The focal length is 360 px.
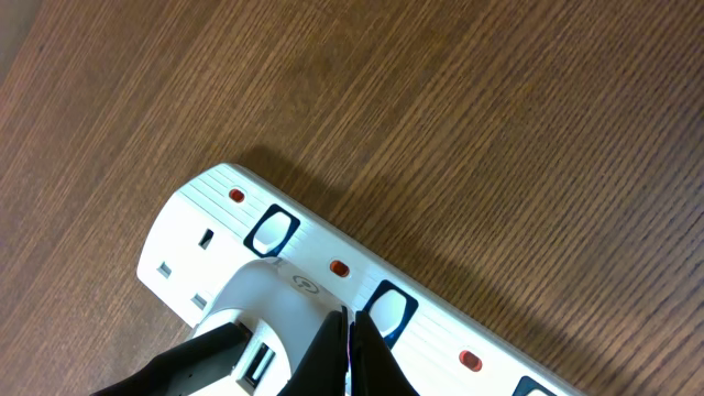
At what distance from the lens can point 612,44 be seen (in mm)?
132

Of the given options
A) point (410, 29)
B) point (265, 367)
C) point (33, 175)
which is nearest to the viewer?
point (265, 367)

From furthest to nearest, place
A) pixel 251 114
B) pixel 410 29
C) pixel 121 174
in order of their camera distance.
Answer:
pixel 121 174
pixel 251 114
pixel 410 29

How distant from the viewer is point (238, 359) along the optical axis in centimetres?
10.0

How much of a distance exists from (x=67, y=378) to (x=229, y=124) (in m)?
0.176

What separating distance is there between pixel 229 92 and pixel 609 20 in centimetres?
17.0

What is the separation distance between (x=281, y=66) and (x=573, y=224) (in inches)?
5.81

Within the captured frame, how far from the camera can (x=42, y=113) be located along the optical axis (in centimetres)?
23.0

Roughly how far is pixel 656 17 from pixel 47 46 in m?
0.329

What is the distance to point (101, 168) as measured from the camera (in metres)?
0.210

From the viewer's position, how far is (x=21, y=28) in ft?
0.780

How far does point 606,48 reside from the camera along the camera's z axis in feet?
0.436

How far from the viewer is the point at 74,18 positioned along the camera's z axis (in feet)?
0.748

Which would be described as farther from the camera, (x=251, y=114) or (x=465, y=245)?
(x=251, y=114)

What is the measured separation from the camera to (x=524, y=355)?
131 millimetres

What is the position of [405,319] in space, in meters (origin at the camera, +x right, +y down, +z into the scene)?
(0.020, 0.044, 0.128)

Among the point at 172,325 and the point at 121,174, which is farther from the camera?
the point at 121,174

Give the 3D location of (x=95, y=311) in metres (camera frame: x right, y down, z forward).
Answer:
(-0.145, 0.066, 0.202)

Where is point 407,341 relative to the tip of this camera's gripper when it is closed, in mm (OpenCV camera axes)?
(21, 16, 31)

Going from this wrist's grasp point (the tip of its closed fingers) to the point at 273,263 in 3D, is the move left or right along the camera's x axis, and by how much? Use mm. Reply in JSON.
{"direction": "left", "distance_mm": 25}

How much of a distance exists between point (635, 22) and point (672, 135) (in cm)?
4.4

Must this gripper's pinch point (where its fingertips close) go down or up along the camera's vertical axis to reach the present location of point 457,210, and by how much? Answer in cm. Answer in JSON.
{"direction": "up", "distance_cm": 2.9}

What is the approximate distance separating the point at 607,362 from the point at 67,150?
0.974 feet

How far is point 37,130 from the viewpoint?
0.230 meters

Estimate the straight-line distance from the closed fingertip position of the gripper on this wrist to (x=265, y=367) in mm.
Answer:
28

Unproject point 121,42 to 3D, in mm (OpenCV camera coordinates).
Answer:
(-137, -93, 213)
